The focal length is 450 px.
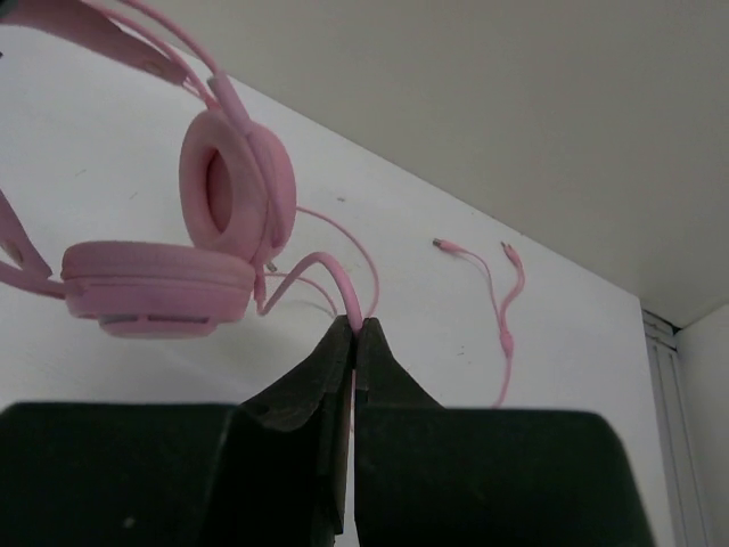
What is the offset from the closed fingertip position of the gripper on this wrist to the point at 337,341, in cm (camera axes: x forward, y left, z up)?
(-3.3, 0.4, 0.1)

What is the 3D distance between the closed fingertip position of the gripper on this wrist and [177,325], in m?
0.13

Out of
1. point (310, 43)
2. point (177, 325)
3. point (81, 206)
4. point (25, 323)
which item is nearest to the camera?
point (177, 325)

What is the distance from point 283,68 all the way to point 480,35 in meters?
0.31

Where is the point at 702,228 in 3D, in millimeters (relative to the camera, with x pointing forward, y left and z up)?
(644, -477, 61)

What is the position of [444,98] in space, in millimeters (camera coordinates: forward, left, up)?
(642, -101, 247)

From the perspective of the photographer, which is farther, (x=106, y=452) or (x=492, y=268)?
(x=492, y=268)

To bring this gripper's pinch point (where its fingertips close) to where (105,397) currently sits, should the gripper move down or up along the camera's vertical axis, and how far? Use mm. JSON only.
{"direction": "down", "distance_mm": 90}

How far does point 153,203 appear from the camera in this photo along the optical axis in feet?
1.72

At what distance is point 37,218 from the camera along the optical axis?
18.08 inches

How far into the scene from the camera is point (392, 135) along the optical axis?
2.333ft

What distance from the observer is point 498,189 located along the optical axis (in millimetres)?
716

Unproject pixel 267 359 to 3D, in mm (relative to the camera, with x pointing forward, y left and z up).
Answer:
(457, 110, -91)

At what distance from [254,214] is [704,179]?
61.7 cm

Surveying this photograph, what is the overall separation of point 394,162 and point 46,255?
1.644 ft

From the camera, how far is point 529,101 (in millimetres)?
606

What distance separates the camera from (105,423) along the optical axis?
0.107ft

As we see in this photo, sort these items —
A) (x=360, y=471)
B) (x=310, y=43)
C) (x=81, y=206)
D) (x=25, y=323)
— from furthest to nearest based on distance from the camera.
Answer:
(x=310, y=43) > (x=81, y=206) > (x=25, y=323) > (x=360, y=471)

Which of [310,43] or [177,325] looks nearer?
[177,325]

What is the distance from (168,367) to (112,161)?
286 millimetres

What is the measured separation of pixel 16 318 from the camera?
39.4 cm

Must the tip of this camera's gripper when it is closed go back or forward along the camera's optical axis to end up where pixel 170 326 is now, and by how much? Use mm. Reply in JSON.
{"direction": "forward", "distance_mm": 88}

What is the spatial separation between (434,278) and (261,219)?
1.219 ft

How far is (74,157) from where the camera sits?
52.3cm

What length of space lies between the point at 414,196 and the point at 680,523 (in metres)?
0.55

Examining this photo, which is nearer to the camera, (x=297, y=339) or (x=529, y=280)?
(x=297, y=339)

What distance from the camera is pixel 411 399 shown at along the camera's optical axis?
81 millimetres
